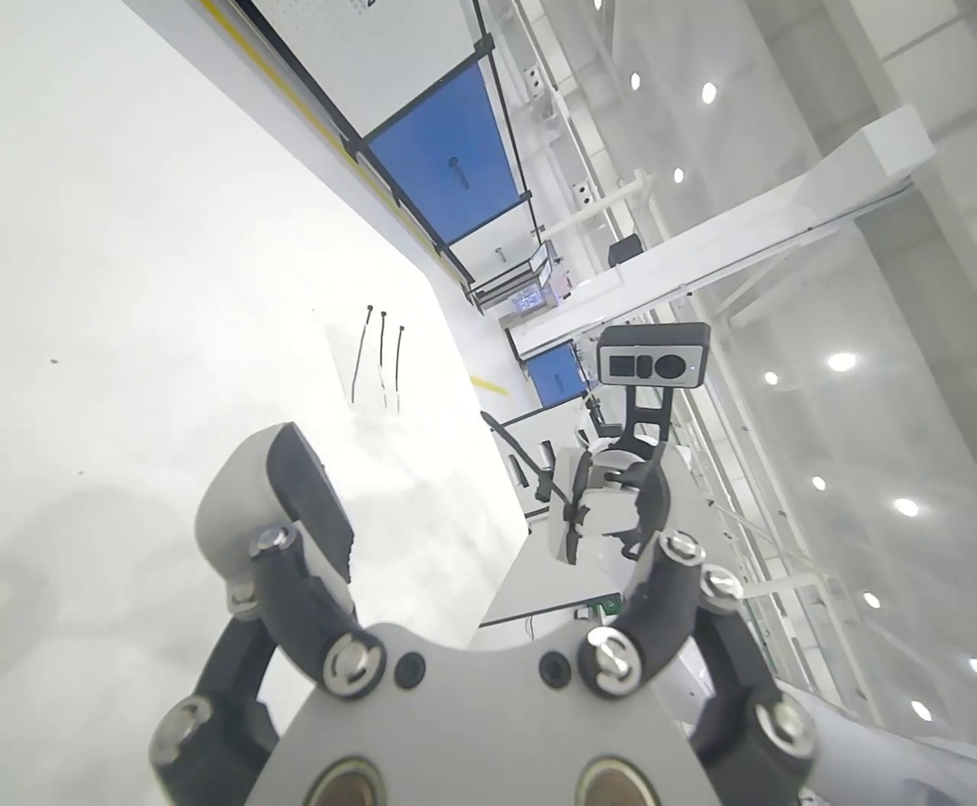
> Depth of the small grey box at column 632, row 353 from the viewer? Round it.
approximately 25 centimetres
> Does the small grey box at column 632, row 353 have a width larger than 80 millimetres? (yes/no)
no
